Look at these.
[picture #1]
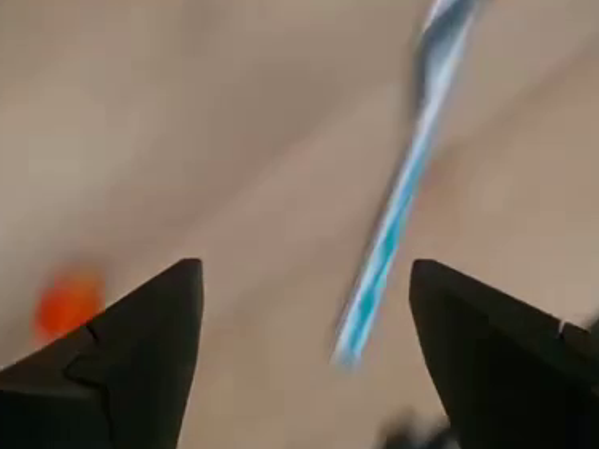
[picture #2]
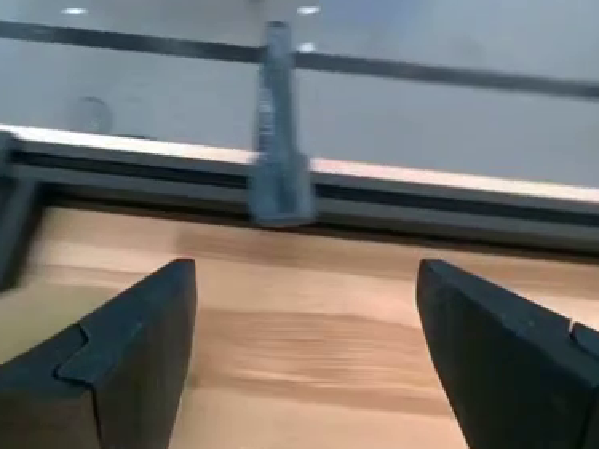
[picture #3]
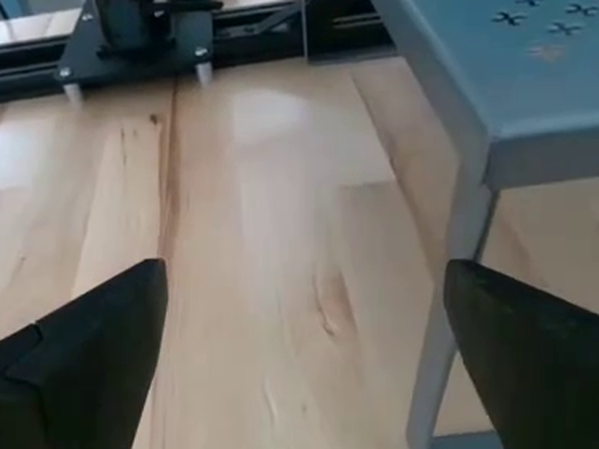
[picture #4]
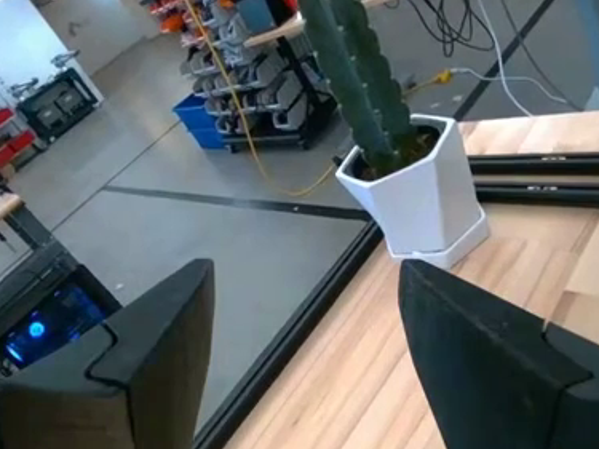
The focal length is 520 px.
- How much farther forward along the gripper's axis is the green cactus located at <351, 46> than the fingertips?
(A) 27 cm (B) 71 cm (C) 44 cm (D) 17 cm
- (C) 44 cm
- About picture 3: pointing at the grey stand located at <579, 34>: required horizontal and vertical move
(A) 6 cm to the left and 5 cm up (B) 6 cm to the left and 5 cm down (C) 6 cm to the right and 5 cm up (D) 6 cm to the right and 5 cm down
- (C) 6 cm to the right and 5 cm up
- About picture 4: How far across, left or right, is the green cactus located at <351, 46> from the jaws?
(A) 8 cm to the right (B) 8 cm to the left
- (A) 8 cm to the right
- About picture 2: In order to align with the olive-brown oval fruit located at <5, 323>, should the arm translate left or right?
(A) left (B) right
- (A) left
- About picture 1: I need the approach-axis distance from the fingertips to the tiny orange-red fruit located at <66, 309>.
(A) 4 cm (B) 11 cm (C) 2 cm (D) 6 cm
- (B) 11 cm
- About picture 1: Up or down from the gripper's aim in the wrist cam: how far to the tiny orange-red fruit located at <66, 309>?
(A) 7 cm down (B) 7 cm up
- (A) 7 cm down
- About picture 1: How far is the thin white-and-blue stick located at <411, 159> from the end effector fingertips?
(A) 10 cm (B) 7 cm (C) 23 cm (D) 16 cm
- (D) 16 cm
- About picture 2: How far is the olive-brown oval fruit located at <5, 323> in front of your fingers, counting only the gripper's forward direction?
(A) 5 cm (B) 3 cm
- (B) 3 cm
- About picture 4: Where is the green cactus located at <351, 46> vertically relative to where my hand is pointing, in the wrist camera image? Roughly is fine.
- 2 cm up.
